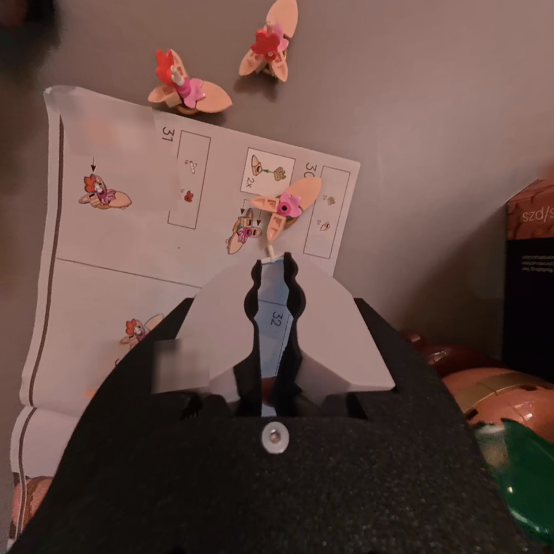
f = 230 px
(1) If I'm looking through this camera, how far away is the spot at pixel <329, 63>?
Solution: ~13.8 cm
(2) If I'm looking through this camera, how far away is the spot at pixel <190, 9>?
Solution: ~13.3 cm
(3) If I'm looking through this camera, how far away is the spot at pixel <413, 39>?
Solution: ~13.8 cm
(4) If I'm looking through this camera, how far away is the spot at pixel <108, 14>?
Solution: ~13.2 cm
